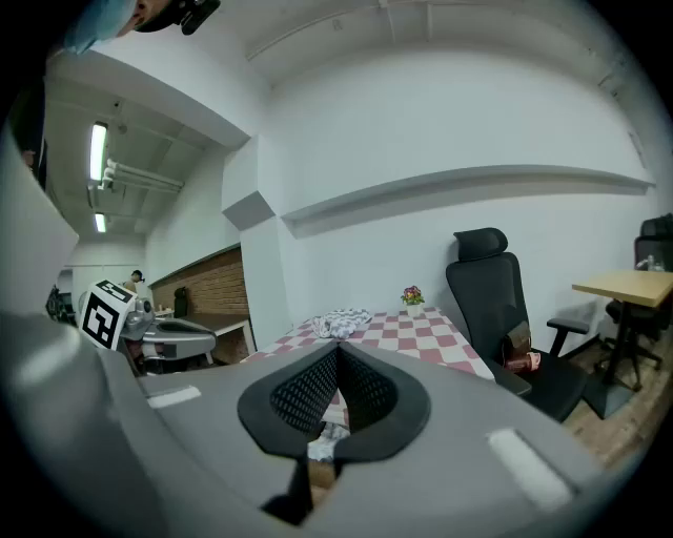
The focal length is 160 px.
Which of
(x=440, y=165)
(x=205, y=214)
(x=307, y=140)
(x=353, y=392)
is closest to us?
(x=353, y=392)

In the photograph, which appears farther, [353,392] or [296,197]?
[296,197]

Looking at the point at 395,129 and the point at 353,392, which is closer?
the point at 353,392

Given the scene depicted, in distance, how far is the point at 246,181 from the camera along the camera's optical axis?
0.904 metres

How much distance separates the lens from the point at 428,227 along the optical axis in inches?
33.37

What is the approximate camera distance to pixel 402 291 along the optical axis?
909 millimetres

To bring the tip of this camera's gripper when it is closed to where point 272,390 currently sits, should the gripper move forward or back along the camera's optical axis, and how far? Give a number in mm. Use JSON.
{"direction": "back", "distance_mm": 58}

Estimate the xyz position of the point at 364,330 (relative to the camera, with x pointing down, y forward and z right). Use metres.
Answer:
(0.297, 0.694, 0.123)

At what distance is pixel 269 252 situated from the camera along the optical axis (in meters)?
1.024

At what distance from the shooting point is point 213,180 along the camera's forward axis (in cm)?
145.3

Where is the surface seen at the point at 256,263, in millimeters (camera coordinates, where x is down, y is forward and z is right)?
(-24, 1079, -600)

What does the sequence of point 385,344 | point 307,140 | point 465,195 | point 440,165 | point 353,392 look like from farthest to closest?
point 307,140, point 465,195, point 440,165, point 385,344, point 353,392

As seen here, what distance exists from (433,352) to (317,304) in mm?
826

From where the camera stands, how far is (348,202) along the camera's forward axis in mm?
974

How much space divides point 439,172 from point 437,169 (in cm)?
2.1

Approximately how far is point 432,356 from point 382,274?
1.983ft

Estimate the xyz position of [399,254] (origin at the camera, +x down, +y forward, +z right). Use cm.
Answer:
(-7.0, 91.2, 36.9)

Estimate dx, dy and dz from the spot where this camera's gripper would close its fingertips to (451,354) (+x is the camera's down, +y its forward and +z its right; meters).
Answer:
(0.203, 0.257, 0.337)

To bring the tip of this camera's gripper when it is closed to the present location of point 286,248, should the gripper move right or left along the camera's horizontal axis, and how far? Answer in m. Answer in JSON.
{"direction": "left", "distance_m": 0.347}

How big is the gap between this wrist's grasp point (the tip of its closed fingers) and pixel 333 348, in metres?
0.010

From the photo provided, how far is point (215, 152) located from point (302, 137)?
157.3 centimetres

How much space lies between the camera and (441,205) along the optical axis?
0.815 m

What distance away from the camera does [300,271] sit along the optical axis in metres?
1.130

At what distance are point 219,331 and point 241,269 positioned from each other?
2.056ft

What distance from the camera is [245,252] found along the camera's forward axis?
112.6 cm

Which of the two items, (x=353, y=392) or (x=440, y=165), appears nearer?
(x=353, y=392)

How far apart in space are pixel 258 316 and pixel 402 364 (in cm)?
124.5
